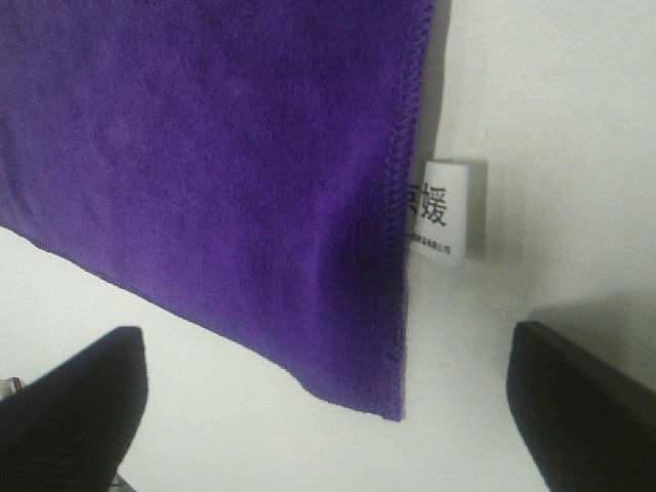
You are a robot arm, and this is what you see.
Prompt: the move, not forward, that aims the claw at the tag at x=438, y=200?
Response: Right by 26 millimetres, up by 36 millimetres.

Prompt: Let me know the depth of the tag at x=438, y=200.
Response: 119 millimetres.

